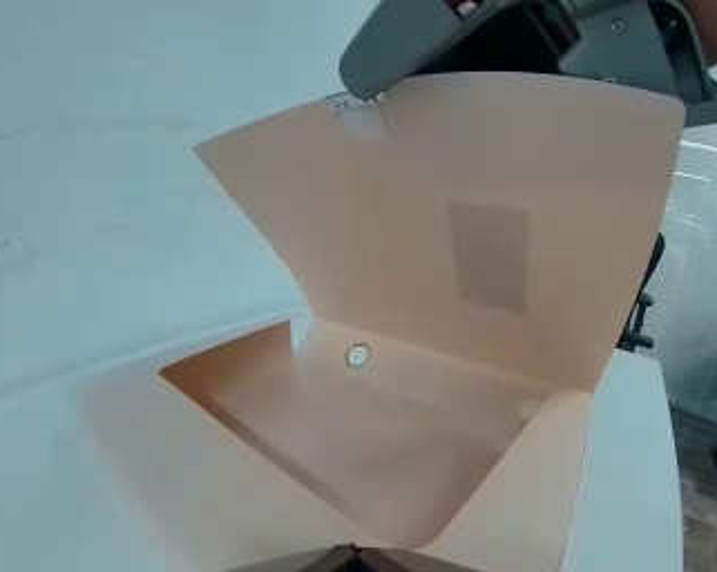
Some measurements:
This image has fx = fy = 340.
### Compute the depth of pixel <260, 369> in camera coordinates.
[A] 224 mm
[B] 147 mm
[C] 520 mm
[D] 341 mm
D

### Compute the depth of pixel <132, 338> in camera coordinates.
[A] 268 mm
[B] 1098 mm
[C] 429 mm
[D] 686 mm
C

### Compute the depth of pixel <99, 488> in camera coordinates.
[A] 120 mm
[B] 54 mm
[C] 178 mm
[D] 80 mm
C

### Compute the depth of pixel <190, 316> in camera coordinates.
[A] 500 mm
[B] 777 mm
A

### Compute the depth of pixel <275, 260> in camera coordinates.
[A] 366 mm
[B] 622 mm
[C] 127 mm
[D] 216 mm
B

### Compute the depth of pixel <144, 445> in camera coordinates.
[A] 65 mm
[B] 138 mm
B

